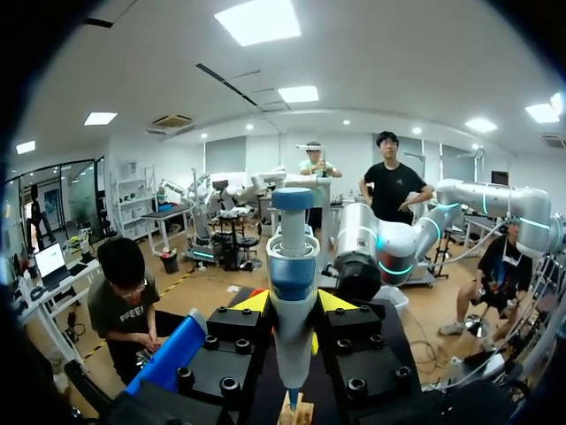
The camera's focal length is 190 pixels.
Of the pair point x=167, y=215 and point x=281, y=145, the one farther out is point x=281, y=145.
The vector from point x=281, y=145 to point x=240, y=102 has a length of 2.5 m.
Comparing point x=361, y=217 and point x=257, y=148, the smaller distance from the camera belongs to point x=361, y=217.
From where the picture was taken, point x=322, y=209 is about 2.5 m away.
Straight-line distance, point x=322, y=209 to point x=199, y=267: 2.0 m.
